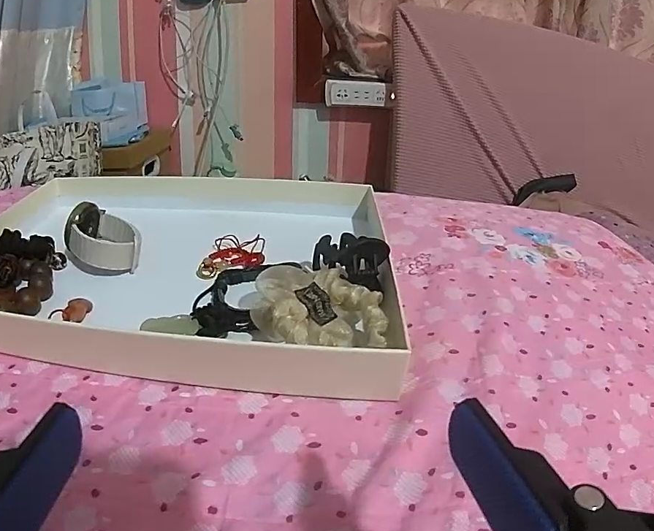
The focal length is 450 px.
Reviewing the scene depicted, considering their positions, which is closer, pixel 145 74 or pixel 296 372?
pixel 296 372

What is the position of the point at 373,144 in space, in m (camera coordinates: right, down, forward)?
(0.121, -0.305, 1.109)

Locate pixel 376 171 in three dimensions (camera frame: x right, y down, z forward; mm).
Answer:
(131, -242, 1143)

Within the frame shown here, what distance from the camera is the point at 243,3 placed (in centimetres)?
92.9

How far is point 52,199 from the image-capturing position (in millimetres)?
402

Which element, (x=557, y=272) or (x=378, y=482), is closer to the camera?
(x=378, y=482)

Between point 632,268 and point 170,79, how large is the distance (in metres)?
1.047

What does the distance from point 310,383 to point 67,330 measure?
13.0 cm

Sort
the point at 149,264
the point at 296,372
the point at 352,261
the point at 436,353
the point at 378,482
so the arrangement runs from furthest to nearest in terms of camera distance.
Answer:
the point at 149,264 → the point at 352,261 → the point at 436,353 → the point at 296,372 → the point at 378,482

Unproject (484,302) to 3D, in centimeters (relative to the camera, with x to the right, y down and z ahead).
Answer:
(10.9, 2.5, 29.8)

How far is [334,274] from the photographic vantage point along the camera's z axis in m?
0.276

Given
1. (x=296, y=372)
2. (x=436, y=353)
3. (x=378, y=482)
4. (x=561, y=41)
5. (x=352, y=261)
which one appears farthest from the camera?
(x=561, y=41)

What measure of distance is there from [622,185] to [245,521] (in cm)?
125.1

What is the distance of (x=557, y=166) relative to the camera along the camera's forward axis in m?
1.002

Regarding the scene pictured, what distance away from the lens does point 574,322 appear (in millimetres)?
284

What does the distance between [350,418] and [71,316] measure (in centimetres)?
18.0

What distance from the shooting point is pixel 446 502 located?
16.7cm

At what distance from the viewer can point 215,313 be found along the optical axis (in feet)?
0.881

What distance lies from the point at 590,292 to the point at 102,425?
360 mm

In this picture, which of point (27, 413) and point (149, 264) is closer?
point (27, 413)

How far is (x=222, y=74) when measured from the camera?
1.009m

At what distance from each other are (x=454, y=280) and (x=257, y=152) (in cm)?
87.5

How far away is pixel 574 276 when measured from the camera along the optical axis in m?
0.348
